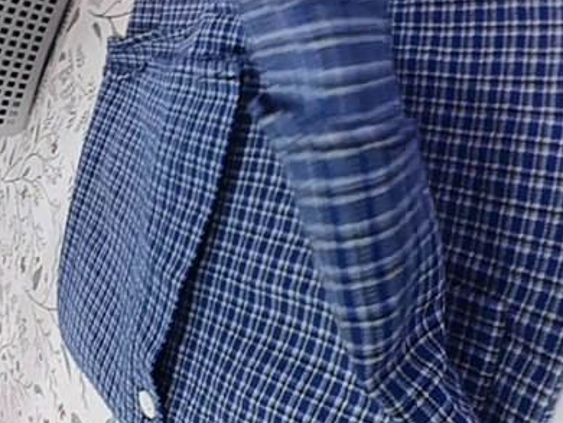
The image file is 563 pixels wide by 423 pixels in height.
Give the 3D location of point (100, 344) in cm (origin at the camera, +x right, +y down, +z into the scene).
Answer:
(-9.7, 7.0, 24.4)

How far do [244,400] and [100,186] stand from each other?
0.537 ft

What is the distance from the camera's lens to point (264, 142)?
0.603ft

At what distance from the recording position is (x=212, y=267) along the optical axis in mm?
191

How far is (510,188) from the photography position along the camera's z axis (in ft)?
0.420

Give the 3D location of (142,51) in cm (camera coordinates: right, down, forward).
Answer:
(-8.3, -9.6, 27.6)

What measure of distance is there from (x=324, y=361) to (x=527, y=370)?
0.066 metres

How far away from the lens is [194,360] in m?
0.191

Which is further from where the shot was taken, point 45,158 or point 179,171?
point 45,158

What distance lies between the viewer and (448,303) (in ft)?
0.440

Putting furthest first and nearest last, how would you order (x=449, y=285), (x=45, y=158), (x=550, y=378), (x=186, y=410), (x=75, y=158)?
(x=45, y=158), (x=75, y=158), (x=186, y=410), (x=449, y=285), (x=550, y=378)

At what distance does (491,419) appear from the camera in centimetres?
12.2

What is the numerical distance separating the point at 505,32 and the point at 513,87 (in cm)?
1.8

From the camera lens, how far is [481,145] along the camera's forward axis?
13.5cm

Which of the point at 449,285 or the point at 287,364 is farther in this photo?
the point at 287,364

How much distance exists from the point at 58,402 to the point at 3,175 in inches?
12.78

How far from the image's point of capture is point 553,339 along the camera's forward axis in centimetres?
11.4

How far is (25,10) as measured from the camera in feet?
1.358

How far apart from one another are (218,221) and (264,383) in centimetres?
6.4

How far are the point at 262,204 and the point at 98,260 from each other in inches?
5.17

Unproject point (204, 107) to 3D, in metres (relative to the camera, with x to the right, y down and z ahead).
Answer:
(-0.031, -0.042, 0.194)

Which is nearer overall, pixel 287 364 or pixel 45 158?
pixel 287 364

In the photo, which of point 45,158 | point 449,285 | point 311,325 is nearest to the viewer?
point 449,285
